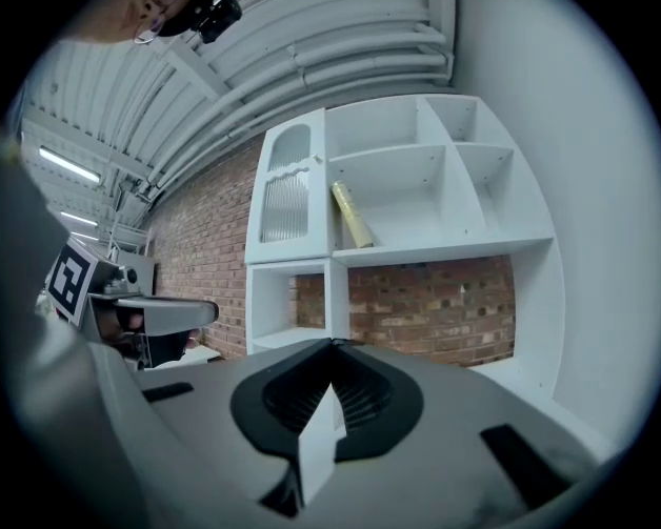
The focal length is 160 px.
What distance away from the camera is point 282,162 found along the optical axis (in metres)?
0.522

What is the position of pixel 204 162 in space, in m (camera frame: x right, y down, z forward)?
(-1.466, -1.181, 1.359)

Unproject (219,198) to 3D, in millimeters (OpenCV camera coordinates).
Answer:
(-949, -563, 1133)

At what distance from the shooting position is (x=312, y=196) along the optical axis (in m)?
0.448

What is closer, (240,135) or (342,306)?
(342,306)

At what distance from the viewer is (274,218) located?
495mm

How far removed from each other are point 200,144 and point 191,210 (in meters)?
0.679

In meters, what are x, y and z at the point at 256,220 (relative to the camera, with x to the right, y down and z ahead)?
(-0.256, -0.152, 0.507)

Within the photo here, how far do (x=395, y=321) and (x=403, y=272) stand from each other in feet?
0.684

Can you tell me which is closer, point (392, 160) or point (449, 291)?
point (392, 160)

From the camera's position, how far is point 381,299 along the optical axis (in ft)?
2.148

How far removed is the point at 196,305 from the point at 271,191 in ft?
1.632

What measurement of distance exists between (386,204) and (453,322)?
1.886 feet

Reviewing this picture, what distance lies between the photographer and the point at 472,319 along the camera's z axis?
52.5cm

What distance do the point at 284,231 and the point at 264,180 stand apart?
0.249m

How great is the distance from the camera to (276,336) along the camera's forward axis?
1.743ft

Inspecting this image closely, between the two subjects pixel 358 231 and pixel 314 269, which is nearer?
pixel 358 231

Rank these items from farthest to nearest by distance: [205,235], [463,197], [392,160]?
1. [205,235]
2. [392,160]
3. [463,197]

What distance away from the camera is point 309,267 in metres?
0.486

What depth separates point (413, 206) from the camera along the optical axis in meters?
0.590

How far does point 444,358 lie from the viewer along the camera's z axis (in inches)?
21.13

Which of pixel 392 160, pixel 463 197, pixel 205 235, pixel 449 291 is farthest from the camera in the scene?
pixel 205 235

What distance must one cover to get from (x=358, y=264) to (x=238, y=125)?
5.284 ft
